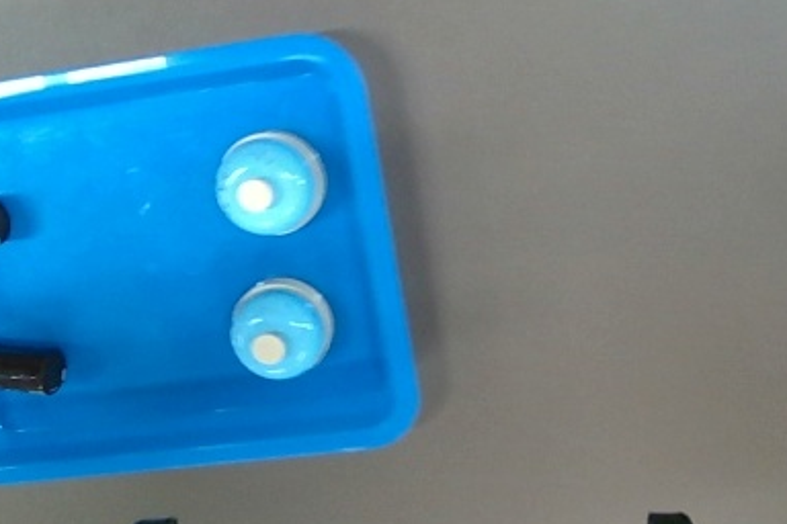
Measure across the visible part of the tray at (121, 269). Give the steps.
Physical span ≈ 26.3 cm
Edge pixels: (95, 67), (160, 467)
Span in pixels = √((160 - 95)² + (467 - 67)²) = 405 px
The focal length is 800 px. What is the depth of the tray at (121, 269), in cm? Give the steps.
Depth = focal length × physical span / span in pixels = 800 × 26.3 / 405 = 52.0 cm
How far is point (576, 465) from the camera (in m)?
0.541
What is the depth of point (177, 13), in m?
0.478
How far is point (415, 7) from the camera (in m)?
0.468
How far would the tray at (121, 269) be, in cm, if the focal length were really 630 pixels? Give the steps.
Depth = focal length × physical span / span in pixels = 630 × 26.3 / 405 = 40.9 cm
